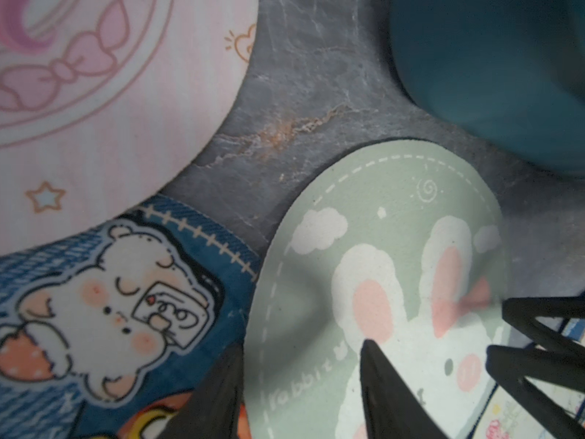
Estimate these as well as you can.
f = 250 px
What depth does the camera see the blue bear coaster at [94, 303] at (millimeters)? 81 mm
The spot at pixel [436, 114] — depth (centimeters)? 12.0 cm
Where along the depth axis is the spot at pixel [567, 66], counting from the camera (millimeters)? 64 mm
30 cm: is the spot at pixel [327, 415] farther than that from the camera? no
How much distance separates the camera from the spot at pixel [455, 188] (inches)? 5.4 in
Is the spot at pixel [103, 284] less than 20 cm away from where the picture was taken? yes
